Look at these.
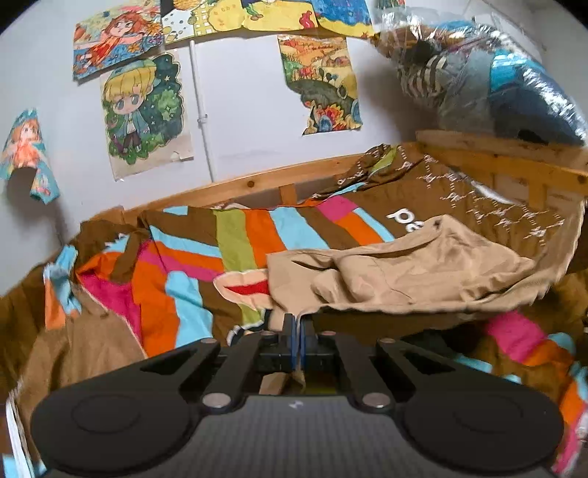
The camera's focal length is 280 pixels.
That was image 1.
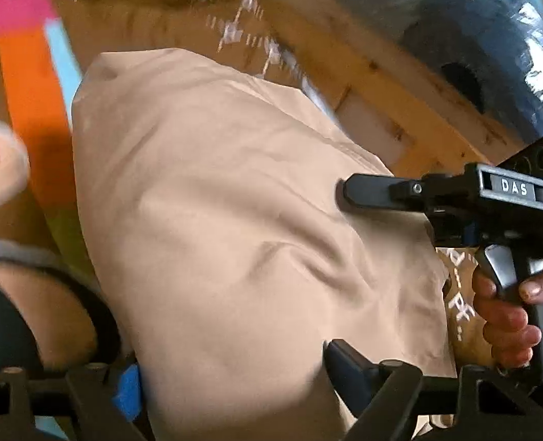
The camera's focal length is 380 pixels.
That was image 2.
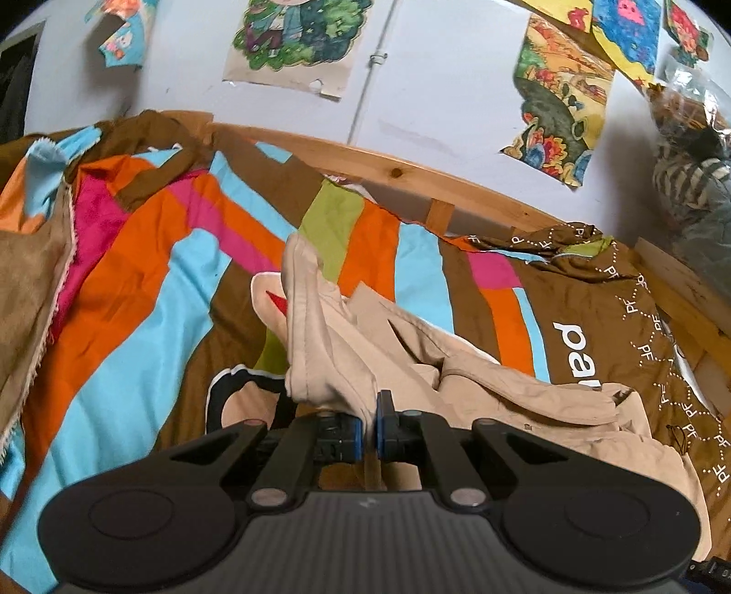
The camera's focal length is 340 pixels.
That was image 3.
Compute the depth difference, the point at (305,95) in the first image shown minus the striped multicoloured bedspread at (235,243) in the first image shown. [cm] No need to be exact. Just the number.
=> 17
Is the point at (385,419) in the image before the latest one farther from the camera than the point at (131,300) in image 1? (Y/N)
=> N
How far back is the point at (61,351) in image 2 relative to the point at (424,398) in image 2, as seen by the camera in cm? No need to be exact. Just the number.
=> 9
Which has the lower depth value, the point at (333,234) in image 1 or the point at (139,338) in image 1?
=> point at (139,338) in image 1
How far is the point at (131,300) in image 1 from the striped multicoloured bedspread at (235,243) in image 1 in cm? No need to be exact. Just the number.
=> 29
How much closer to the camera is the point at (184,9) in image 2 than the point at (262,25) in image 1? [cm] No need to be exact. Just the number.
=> 15
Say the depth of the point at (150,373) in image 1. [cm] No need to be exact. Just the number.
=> 7
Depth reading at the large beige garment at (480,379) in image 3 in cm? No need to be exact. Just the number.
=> 35
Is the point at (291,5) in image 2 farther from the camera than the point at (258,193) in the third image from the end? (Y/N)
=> N
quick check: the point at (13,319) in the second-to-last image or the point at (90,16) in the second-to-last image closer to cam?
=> point at (13,319) in the second-to-last image
